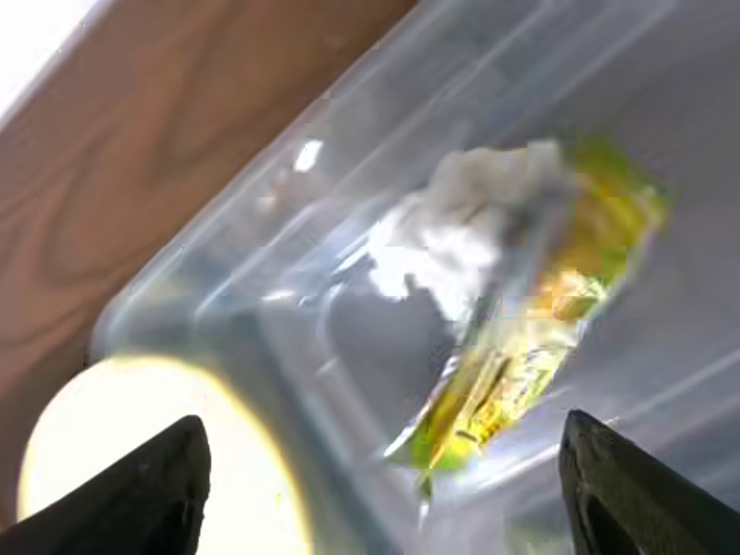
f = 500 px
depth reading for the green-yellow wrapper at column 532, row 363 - 174 millimeters
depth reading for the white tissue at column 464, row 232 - 170 millimeters
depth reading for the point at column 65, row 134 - 288 millimeters
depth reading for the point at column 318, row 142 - 227 millimeters
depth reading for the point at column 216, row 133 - 248 millimeters
